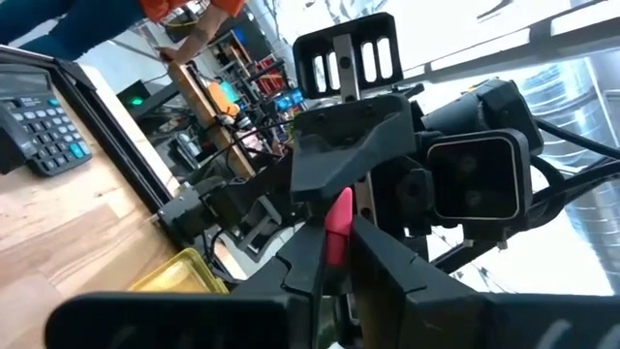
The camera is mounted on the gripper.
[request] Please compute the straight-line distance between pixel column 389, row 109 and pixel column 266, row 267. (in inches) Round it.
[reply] 5 in
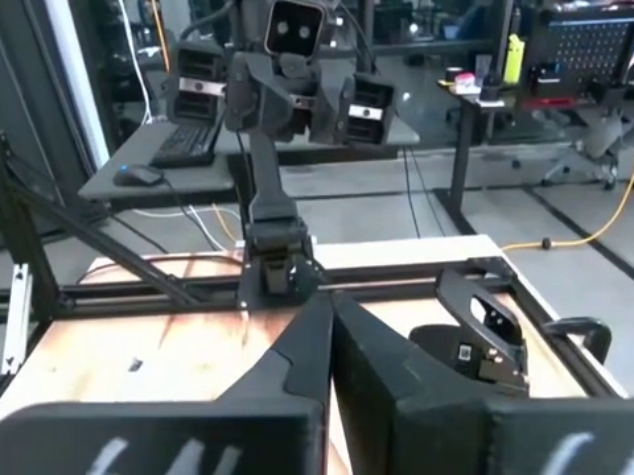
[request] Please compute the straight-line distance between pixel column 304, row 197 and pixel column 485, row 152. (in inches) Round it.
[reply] 63 in
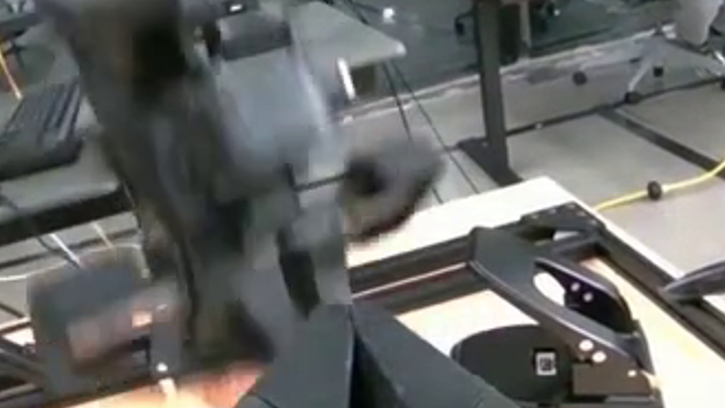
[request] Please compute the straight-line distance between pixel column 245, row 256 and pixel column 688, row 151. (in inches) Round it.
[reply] 111 in
